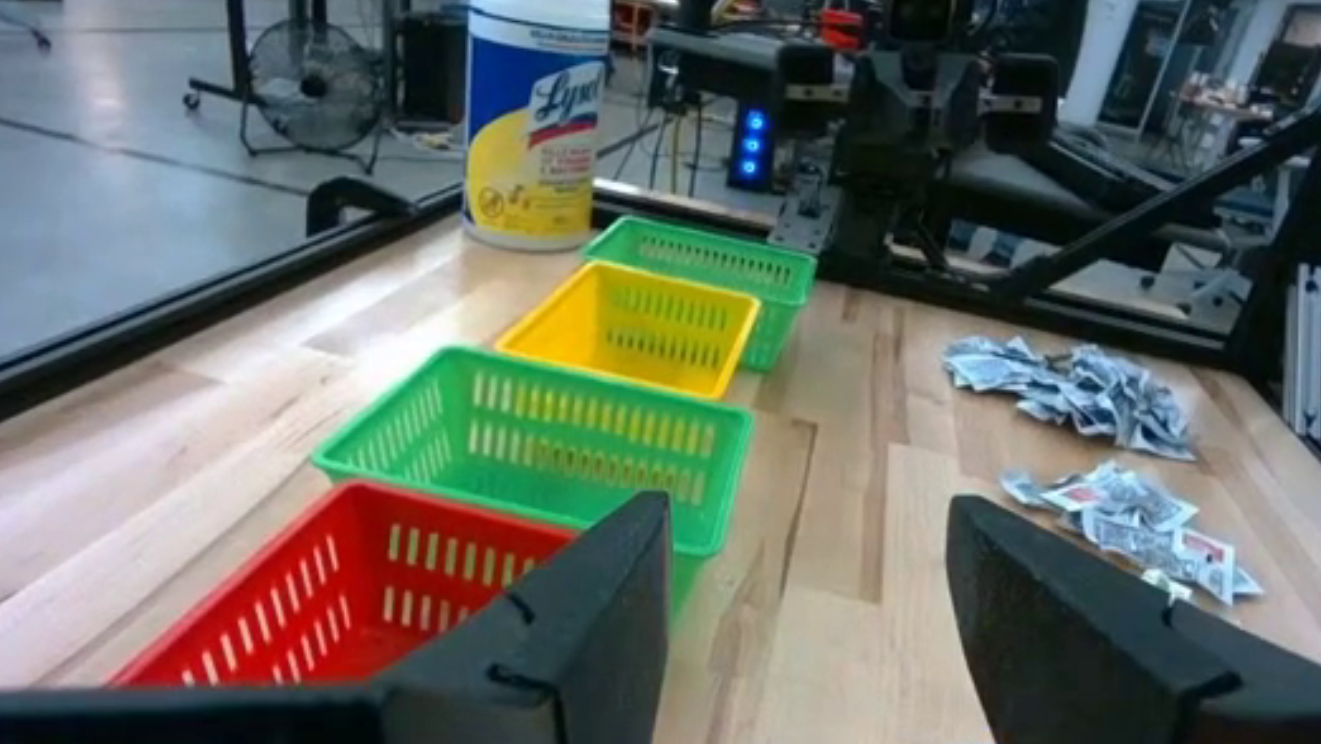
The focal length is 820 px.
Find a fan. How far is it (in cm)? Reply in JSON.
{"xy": [315, 74], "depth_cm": 316.5}
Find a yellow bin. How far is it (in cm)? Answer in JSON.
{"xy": [628, 325], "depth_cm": 50.0}
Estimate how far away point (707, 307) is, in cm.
48.5
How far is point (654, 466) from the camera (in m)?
0.37
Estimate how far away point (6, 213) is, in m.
2.28
